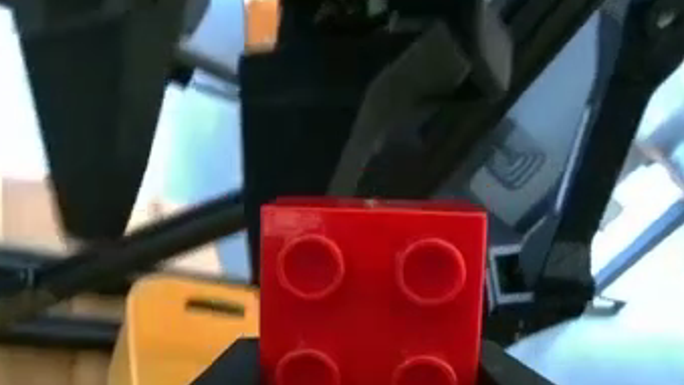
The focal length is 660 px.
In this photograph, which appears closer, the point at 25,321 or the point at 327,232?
the point at 327,232

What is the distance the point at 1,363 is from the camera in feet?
1.304

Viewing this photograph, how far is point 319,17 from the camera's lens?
19.2cm

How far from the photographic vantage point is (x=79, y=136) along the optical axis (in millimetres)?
114

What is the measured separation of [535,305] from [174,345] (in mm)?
341

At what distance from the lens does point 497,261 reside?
63.2 cm

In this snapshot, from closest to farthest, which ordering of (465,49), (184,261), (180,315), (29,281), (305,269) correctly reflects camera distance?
(305,269) < (465,49) < (29,281) < (180,315) < (184,261)

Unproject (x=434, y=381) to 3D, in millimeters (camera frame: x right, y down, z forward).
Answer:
(13, 27, 93)

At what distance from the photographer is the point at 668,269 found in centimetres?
329.8

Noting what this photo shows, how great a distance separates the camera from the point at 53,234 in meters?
0.499

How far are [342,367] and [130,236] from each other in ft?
1.097

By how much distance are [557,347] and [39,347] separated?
2.433 m

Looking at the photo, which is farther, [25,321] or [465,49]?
[25,321]

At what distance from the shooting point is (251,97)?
0.620 feet

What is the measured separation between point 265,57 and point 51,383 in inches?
12.52

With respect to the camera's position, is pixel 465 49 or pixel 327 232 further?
pixel 465 49

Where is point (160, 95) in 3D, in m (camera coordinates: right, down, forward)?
(-0.032, -0.017, 0.115)

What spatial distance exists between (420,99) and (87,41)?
0.339 ft

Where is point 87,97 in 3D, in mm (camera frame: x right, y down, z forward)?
(-45, -17, 114)

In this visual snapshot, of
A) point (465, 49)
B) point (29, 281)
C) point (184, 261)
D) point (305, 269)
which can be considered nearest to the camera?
point (305, 269)

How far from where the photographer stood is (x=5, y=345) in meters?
0.408

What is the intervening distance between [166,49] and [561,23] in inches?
13.21

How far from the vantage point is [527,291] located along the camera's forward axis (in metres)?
0.616
